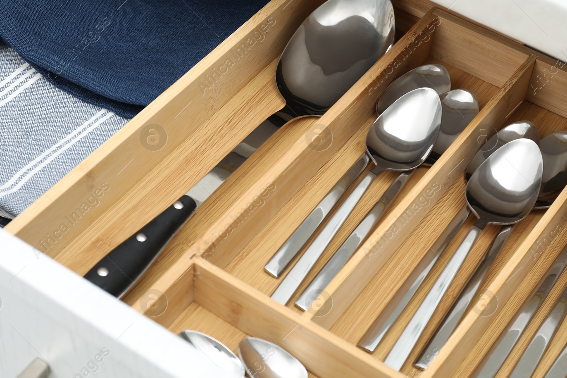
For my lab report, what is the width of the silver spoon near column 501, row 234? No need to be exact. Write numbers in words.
Five centimetres.
